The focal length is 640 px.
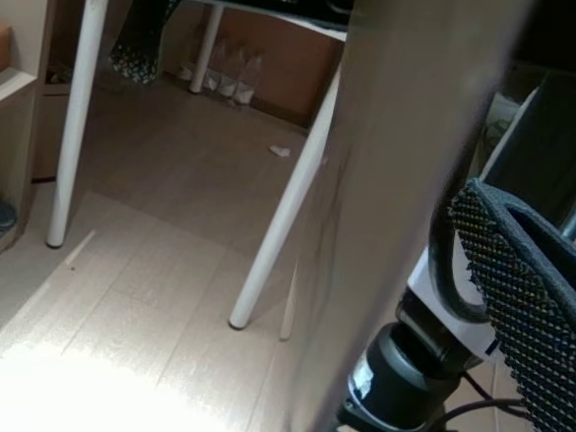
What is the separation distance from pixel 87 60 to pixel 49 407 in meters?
0.67

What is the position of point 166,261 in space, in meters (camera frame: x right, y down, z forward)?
(-0.301, 0.113, 1.566)

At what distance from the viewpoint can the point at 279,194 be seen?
2.00 m

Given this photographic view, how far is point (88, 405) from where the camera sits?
1.17 meters

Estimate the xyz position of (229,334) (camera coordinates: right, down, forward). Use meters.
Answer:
(-0.135, 0.269, 1.459)

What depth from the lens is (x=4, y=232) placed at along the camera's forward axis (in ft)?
4.37

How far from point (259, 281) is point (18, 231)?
0.57 meters

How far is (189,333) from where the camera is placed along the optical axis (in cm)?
141.4

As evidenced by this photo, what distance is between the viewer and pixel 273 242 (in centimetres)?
131.5

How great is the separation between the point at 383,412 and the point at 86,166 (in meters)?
1.35

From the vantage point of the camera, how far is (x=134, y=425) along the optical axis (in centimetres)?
117.6

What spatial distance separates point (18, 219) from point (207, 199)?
593 millimetres

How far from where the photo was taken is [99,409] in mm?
1171

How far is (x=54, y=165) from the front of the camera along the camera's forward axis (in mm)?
1570

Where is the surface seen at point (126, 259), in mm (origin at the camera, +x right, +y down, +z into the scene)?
(-392, 106, 1520)

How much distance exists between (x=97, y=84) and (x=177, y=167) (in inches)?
18.53

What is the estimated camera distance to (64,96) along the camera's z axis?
148.6 centimetres

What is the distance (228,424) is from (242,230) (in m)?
0.64
